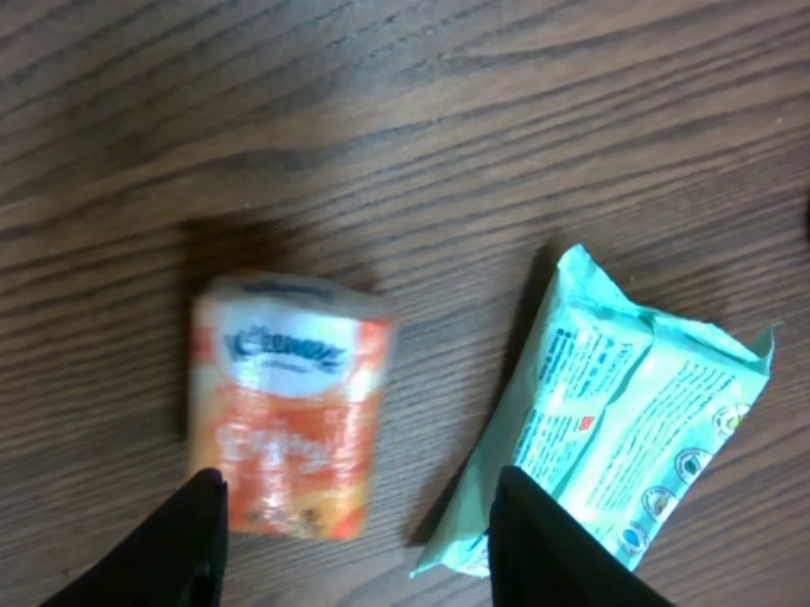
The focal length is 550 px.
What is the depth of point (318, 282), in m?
0.16
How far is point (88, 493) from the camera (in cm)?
18.6
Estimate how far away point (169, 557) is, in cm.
6.8
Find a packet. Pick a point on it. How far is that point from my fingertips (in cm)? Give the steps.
Where the fingertips would meet: at (345, 499), depth: about 9.5 cm
Packet: at (637, 385), depth: about 16.2 cm
Forward = object depth - fingertip depth = 16.2 - 9.5 = 6.7 cm
Right of the fingertips: about 8.6 cm
Down from the fingertips: about -1.0 cm
Total distance = sqrt(forward^2 + right^2 + down^2) = sqrt(6.7^2 + 8.6^2 + (-1.0)^2) = 10.9 cm
